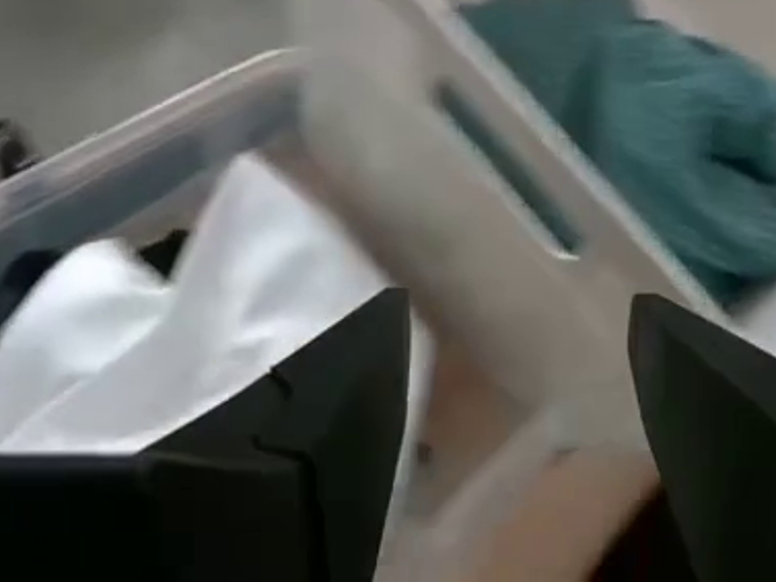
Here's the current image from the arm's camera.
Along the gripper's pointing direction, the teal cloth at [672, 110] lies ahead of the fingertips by 24.2 centimetres.
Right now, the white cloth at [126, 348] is 15.4 centimetres from the gripper tips.
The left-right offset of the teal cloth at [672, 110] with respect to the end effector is 9.5 centimetres right.
